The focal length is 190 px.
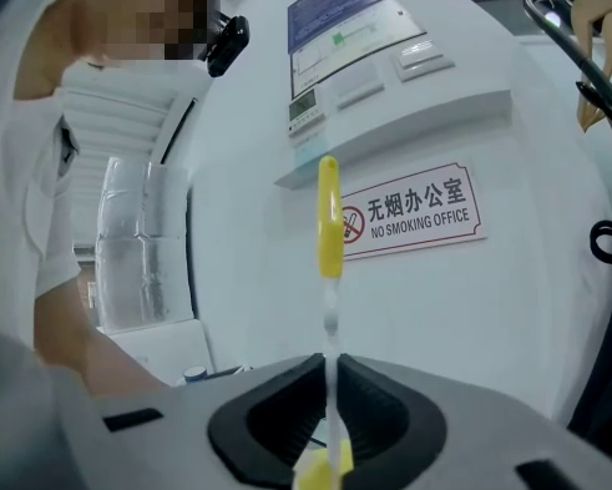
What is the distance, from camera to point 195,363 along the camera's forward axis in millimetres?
582

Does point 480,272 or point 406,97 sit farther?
point 406,97

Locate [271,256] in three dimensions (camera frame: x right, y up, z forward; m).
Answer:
(-0.083, -0.026, 0.445)

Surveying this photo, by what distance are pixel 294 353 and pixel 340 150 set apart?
41.7cm

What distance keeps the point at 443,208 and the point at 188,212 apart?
95.9 centimetres

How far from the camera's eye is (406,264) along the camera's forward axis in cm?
25.0

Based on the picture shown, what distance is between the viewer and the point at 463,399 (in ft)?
0.13

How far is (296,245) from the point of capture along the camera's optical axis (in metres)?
0.40

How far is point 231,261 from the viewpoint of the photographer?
55.5 cm

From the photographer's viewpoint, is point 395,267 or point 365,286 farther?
point 365,286

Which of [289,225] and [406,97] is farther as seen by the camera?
[289,225]

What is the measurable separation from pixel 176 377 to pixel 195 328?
0.19 meters

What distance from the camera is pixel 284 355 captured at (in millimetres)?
398

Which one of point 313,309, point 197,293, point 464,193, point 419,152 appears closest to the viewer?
point 464,193

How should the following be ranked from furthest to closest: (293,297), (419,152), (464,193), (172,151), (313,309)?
(172,151) → (293,297) → (313,309) → (419,152) → (464,193)

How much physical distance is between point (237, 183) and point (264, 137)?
0.16m

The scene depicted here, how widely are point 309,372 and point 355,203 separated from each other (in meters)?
0.28

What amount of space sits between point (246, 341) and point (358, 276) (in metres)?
0.40

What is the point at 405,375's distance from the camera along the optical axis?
66mm

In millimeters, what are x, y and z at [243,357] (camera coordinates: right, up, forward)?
(-197, -334, 505)

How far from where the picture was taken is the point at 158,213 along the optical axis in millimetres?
695

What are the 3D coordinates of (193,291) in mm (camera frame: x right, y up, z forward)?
(-485, -188, 745)

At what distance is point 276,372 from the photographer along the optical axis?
7.7 cm
